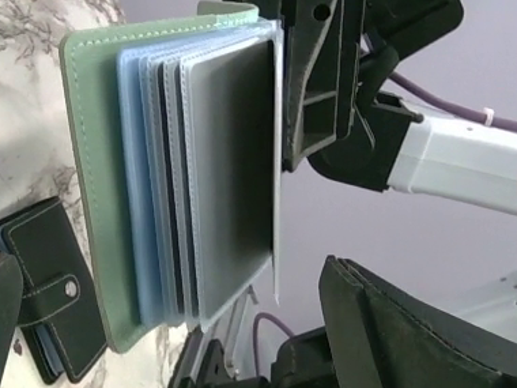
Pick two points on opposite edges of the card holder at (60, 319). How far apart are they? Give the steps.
Physical size ≈ 10.8 cm
Opposite edges: (18, 213), (87, 372)
Apparent size = √((87 − 18)² + (372 − 213)²) = 173 px
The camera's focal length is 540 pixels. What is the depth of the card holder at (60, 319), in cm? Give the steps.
Depth = focal length × physical size ÷ apparent size = 540 × 10.8 ÷ 173 = 33.7 cm
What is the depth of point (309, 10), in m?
0.24
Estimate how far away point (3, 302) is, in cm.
13.4
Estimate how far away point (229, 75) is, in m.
0.16
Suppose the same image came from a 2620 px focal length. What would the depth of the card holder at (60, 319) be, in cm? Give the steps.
Depth = focal length × physical size ÷ apparent size = 2620 × 10.8 ÷ 173 = 163.6 cm
